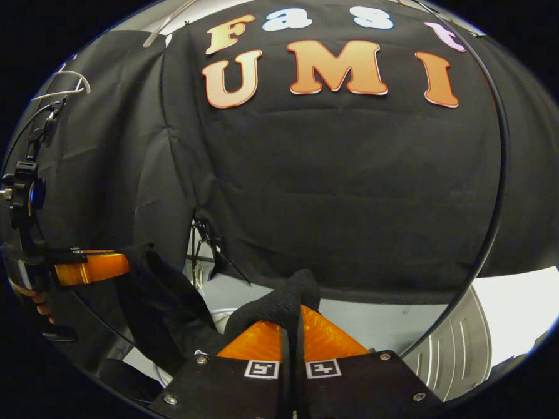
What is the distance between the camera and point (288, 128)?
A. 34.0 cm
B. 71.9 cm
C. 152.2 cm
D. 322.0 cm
B
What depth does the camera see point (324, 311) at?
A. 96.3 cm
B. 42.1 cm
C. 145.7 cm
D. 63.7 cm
A
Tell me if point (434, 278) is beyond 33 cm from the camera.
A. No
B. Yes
B
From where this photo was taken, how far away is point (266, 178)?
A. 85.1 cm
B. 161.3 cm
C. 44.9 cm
A
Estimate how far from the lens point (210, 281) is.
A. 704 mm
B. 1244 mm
B
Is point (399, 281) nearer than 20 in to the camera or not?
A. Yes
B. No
B
